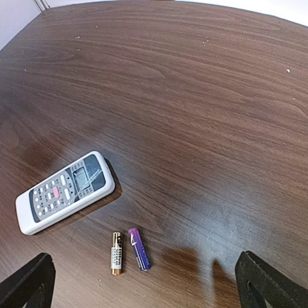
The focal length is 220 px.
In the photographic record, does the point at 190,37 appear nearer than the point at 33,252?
No

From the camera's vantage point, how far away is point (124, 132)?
0.872 ft

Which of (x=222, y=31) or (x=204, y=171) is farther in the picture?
(x=222, y=31)

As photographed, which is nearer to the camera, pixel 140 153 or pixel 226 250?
pixel 226 250

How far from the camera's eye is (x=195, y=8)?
376 millimetres

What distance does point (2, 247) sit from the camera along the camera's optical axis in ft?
0.74

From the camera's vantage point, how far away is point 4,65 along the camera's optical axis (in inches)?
18.14

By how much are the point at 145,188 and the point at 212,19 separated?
1.098 ft

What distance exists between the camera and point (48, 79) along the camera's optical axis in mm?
361

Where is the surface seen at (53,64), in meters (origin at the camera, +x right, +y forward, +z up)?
(-0.203, 0.384, 0.182)

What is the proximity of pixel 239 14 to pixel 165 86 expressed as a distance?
0.24m

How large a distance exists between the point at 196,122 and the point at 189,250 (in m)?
0.14

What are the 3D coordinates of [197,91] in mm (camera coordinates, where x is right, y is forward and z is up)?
(57, 272, 81)

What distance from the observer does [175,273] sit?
183mm

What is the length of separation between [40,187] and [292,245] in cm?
28.3

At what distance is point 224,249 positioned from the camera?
0.18 metres

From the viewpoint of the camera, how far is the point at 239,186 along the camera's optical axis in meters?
0.21
